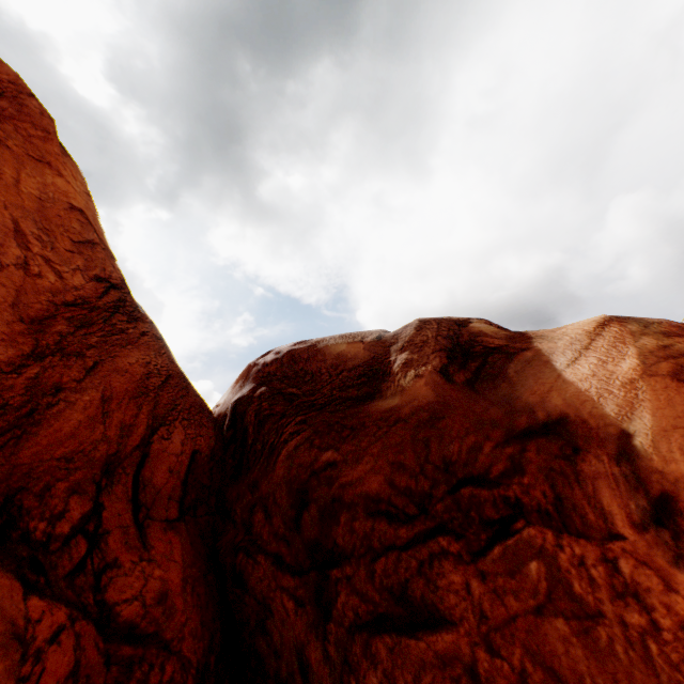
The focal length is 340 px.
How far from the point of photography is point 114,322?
9.18 metres

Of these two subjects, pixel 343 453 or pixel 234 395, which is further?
pixel 234 395

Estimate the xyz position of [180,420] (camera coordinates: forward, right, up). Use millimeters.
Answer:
(9930, -4701, -2281)

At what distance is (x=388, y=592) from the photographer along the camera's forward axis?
22.2 ft

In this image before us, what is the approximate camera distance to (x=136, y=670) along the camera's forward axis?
5.94m

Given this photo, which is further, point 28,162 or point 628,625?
point 28,162

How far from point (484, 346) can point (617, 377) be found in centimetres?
354

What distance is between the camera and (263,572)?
8617 millimetres

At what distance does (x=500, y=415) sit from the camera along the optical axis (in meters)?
8.48

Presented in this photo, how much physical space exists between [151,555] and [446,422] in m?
7.13

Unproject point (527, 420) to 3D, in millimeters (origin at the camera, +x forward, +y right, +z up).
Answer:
(7992, 4333, -1836)

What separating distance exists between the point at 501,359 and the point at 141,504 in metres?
9.85

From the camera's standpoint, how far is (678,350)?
6.88 m

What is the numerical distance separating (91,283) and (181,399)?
3.95m

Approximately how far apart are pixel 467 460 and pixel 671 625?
3.53m

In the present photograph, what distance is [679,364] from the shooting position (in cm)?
662

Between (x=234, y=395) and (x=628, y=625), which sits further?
(x=234, y=395)

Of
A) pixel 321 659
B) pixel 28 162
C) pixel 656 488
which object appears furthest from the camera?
pixel 28 162

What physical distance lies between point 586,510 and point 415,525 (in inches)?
124

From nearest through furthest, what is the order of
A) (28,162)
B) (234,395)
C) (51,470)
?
(51,470) → (28,162) → (234,395)

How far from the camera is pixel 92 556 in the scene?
19.6 feet

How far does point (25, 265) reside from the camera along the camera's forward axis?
24.1 ft

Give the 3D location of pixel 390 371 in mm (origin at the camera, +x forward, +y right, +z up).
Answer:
(10906, 1551, -937)
